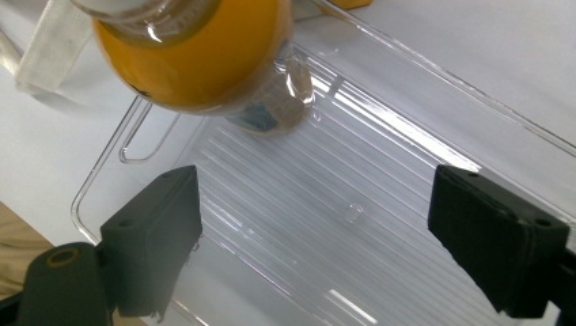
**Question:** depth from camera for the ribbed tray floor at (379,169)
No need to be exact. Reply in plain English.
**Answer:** Somewhere near 8 inches.

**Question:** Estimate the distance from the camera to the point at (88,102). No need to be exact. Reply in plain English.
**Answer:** Looks like 9 inches.

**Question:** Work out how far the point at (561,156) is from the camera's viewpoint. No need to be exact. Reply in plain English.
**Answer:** About 7 inches from the camera.

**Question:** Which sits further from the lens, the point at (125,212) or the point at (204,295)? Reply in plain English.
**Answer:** It would be the point at (204,295).

